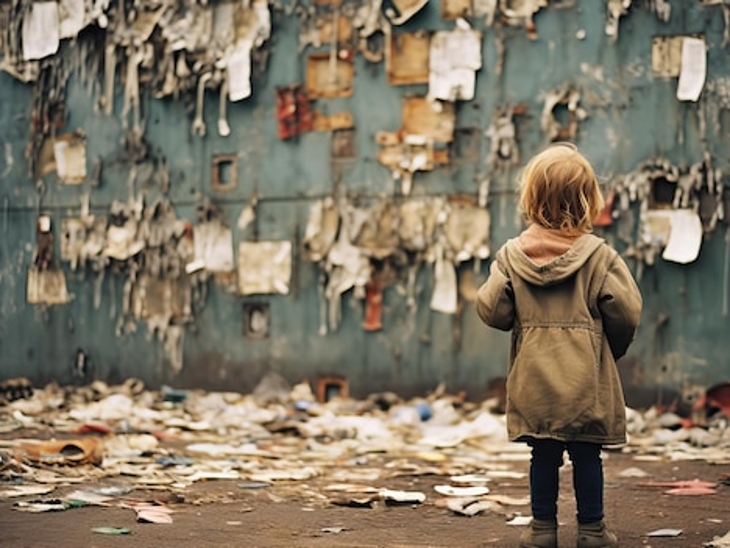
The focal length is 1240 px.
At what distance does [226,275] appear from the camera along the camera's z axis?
12423 mm

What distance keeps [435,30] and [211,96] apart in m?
2.45

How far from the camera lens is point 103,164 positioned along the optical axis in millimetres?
13007

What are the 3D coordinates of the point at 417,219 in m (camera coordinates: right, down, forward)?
(0.49, -0.51, 11.59)

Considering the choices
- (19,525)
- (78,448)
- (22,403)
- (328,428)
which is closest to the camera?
(19,525)

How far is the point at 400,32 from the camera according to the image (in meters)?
11.7

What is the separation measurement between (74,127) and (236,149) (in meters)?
1.96

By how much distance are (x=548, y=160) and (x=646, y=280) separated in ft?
20.7

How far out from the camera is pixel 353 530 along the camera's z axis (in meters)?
5.56

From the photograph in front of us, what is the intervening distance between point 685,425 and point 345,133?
13.9 ft

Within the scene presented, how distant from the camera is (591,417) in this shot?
467cm

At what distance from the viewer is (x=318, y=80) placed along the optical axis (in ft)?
39.7

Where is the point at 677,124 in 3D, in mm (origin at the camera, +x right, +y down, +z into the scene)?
(2744, -1314, 10803)

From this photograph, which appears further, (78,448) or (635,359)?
(635,359)

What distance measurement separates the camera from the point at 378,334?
38.7 ft

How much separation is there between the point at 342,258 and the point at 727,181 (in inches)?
142

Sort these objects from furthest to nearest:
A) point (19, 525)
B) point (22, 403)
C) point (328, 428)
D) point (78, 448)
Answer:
point (22, 403), point (328, 428), point (78, 448), point (19, 525)

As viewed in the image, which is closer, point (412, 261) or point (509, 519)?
point (509, 519)

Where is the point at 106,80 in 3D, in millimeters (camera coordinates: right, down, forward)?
(-2693, -2018, 12975)

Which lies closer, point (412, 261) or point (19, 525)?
point (19, 525)

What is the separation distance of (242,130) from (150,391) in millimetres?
2814

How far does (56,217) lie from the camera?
43.6 feet

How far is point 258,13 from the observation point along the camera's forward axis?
40.3ft
